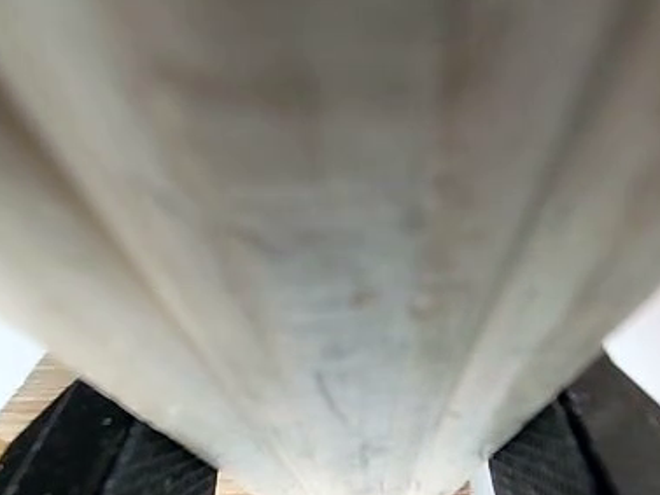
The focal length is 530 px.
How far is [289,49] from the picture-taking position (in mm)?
39

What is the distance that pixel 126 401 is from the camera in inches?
2.51

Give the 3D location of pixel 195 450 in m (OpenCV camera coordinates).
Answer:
(-0.018, 0.027, 0.071)

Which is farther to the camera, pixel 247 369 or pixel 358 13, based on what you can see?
pixel 247 369

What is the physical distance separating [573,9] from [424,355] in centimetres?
3.6

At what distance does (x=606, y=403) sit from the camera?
0.061m

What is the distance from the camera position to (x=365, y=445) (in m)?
0.070

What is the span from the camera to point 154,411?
6.4cm

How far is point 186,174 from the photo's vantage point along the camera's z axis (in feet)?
0.146

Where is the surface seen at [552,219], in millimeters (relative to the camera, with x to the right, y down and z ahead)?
(20, -3, 49)

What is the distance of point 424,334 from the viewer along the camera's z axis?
0.057 m

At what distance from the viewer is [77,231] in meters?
0.049

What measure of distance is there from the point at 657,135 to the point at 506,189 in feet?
0.042

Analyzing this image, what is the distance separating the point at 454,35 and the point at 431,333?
0.100 feet

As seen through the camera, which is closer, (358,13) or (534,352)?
(358,13)

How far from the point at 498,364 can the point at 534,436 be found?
14mm

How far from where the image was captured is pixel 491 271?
5.2cm

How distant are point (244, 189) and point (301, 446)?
0.040m

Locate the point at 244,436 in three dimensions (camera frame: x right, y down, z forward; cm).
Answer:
(-1.1, 2.4, 6.8)

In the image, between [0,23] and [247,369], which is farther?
[247,369]
